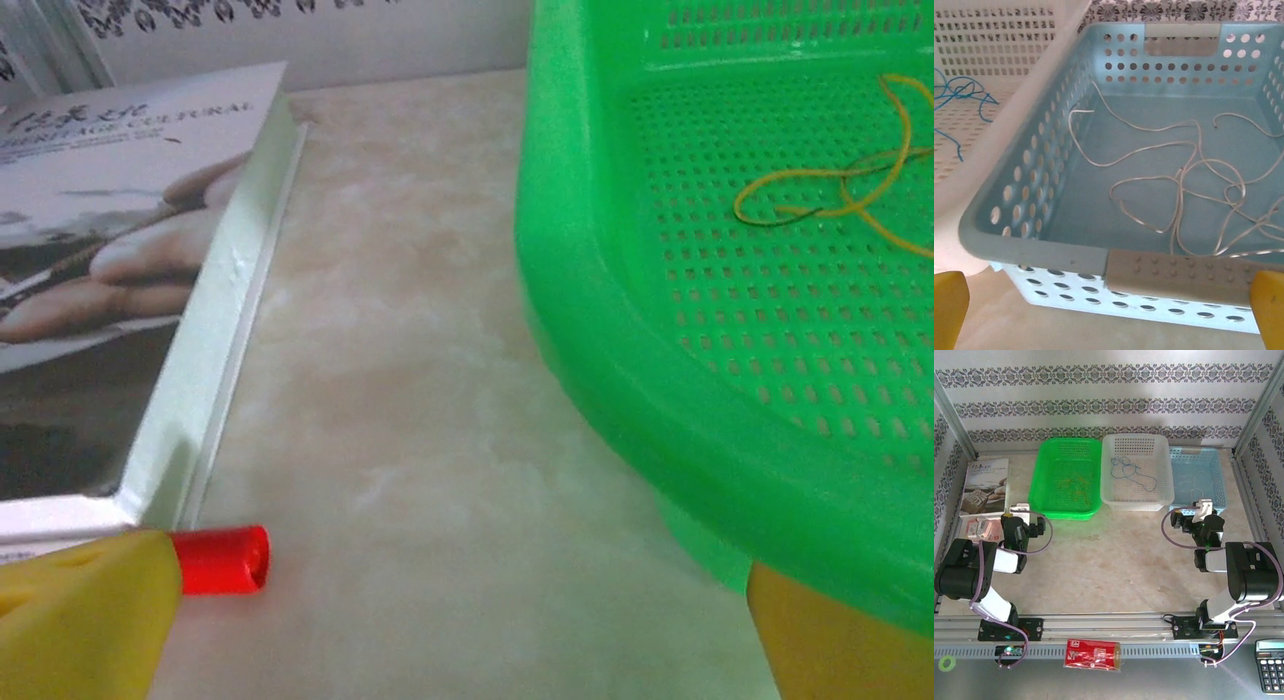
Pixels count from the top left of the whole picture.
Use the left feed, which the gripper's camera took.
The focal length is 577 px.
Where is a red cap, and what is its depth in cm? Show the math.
Location: (220, 560)
Edges: (219, 530), (225, 595)
Apparent size = sqrt((225 - 219)**2 + (595 - 530)**2) = 65 px
Physical size ~ 1.7 cm
Distance = focal length * physical size / apparent size = 577 * 1.7 / 65 = 15.1 cm
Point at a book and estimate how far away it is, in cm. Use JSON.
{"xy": [132, 278], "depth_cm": 20.0}
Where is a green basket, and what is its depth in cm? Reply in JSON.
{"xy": [613, 336], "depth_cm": 8.4}
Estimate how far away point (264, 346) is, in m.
0.226
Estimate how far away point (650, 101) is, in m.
0.309
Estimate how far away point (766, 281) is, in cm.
21.1
